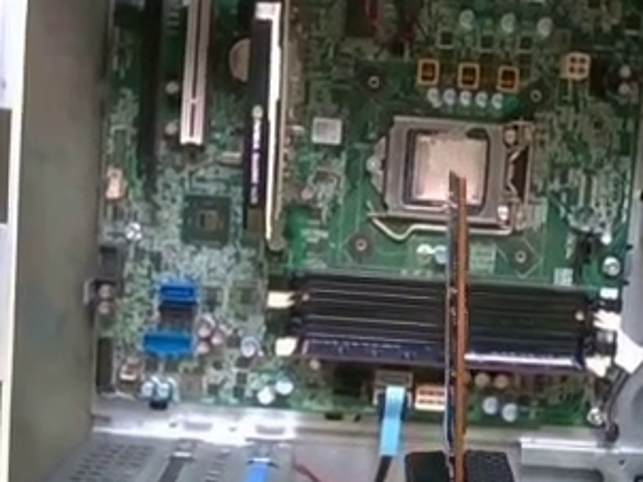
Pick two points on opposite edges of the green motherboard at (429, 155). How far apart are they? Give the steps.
True size: about 24.4 cm
Edge pixels: (105, 132), (631, 170)
Size in the image = sqrt((631 - 105)^2 + (170 - 132)^2) = 527 px
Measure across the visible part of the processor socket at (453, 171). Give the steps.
True size: about 5.6 cm
Edge pixels: (383, 166), (504, 175)
Size in the image = sqrt((504 - 383)^2 + (175 - 166)^2) = 121 px
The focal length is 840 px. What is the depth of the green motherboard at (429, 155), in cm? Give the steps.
Depth = focal length * true size / size in the image = 840 * 24.4 / 527 = 38.9 cm
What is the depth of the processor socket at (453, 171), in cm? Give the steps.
Depth = focal length * true size / size in the image = 840 * 5.6 / 121 = 38.9 cm
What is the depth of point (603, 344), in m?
0.384
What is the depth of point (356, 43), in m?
0.385
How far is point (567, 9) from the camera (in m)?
0.386
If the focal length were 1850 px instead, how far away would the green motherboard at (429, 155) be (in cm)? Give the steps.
Depth = focal length * true size / size in the image = 1850 * 24.4 / 527 = 85.7 cm
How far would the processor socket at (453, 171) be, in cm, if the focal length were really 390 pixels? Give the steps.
Depth = focal length * true size / size in the image = 390 * 5.6 / 121 = 18.0 cm
